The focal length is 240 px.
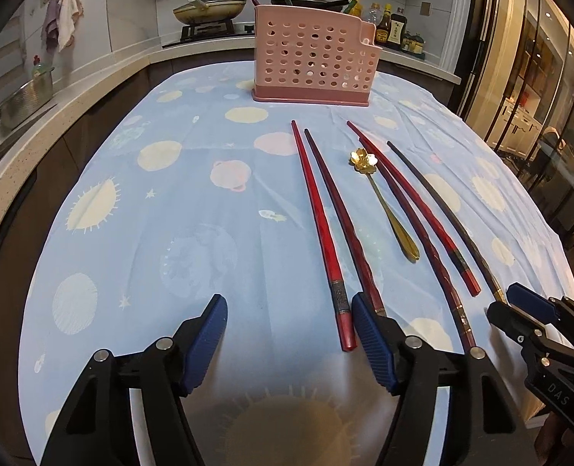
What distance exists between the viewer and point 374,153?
224 millimetres

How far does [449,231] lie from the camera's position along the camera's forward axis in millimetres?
167

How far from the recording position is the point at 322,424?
3.31 inches

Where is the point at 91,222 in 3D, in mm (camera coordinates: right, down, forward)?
(-165, -9, 148)

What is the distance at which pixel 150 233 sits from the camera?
0.147 meters

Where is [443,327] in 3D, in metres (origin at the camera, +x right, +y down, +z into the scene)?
(0.099, 0.060, 0.116)

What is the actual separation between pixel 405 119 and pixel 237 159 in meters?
0.280

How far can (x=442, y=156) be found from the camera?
9.76 inches

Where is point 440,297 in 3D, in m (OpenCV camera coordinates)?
(0.103, 0.043, 0.129)

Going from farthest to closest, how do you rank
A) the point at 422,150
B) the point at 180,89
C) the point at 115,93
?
the point at 115,93 → the point at 180,89 → the point at 422,150

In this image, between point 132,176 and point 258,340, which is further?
point 132,176

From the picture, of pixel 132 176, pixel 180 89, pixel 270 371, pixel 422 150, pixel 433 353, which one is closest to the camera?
pixel 433 353

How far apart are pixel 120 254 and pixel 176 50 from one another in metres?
0.771

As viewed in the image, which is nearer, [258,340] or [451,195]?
[258,340]

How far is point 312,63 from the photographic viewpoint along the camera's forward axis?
0.261 meters

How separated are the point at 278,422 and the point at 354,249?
112 mm

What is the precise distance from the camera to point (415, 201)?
184 mm

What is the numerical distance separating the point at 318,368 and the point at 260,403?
0.034 m

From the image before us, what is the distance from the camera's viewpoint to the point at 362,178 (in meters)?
0.197

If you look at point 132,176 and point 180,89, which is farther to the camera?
point 180,89

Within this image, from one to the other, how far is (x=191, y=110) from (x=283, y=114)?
127 millimetres

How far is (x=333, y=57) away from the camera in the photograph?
0.251 m

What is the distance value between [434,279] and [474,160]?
26.6 centimetres
